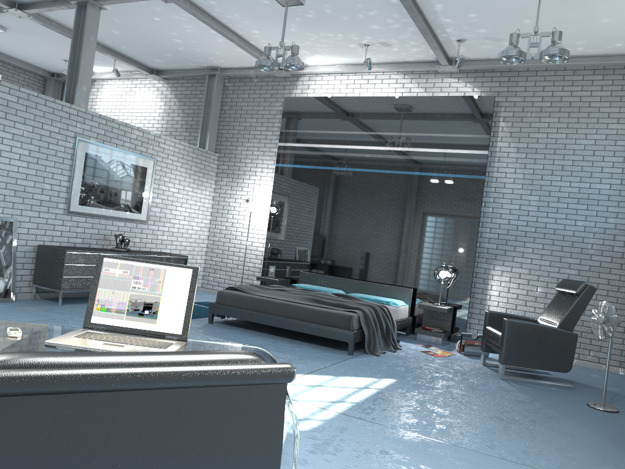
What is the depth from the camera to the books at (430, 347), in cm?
694.0
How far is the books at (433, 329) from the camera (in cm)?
741.9
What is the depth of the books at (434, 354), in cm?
648.3
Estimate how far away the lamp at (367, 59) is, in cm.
767.4
